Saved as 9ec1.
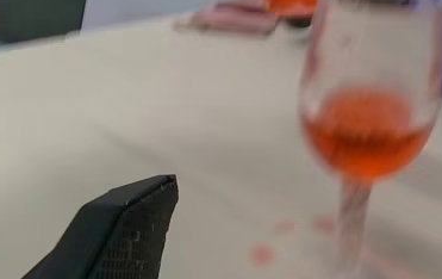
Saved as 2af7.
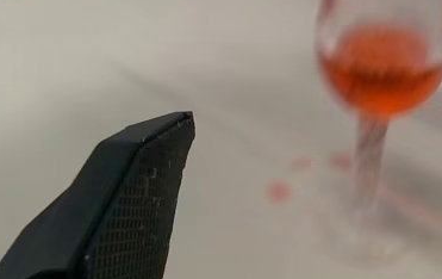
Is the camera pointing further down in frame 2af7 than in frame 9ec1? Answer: yes
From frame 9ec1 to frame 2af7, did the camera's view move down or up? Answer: down
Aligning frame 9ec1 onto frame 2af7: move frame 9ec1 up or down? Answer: up
